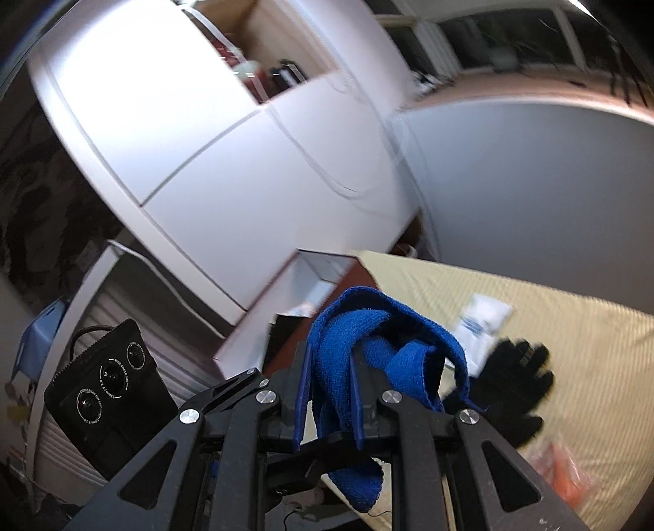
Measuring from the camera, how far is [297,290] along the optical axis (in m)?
0.568

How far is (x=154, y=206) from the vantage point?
0.353 meters

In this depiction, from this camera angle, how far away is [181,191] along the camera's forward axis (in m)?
0.375

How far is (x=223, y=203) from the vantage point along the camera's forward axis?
0.431 meters

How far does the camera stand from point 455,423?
6.6cm

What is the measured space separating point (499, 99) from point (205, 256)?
716mm

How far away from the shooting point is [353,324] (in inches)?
5.15

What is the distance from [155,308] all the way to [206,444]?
0.569m

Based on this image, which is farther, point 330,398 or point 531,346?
point 531,346

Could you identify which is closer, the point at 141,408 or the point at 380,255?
the point at 141,408

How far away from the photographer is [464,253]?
0.804 meters

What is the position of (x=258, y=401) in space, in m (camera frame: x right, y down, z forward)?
(-0.026, 0.044, 0.083)

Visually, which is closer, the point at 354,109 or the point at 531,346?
the point at 531,346

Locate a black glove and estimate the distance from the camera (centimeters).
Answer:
(511, 388), 22.4 centimeters

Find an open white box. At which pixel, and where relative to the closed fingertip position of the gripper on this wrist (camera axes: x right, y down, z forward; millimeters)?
(310, 278), offset (-42, -48, 454)

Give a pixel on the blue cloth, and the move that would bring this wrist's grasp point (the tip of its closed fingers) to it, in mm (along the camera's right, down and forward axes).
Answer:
(368, 347), offset (19, -4, -6)

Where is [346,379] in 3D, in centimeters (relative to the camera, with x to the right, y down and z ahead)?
(0.8, 4.4, 10.8)

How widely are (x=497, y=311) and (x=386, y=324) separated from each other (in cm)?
27.6

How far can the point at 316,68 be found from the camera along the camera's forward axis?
0.519 meters

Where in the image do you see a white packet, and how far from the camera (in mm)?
(482,319), 311 mm

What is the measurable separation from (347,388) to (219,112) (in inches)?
19.94
